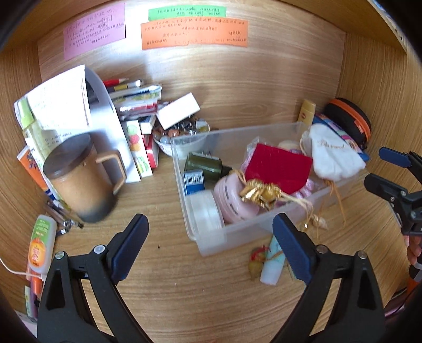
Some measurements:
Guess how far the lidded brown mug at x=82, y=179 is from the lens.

155 mm

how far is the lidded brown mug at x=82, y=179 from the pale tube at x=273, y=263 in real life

251 mm

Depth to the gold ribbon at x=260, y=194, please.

155 mm

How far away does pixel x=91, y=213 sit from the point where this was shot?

183 mm

